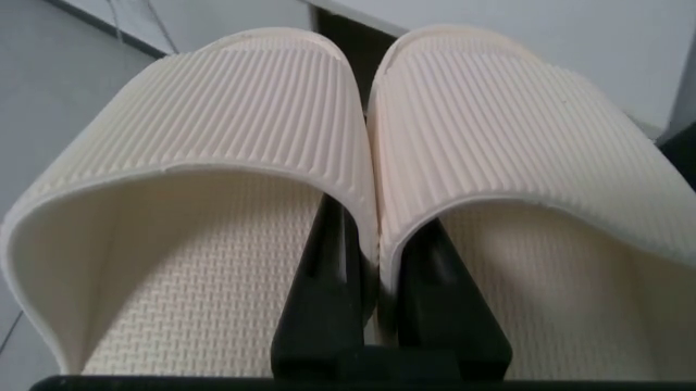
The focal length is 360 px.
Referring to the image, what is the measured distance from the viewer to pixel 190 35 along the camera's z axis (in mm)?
717

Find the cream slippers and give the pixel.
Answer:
[227,141]
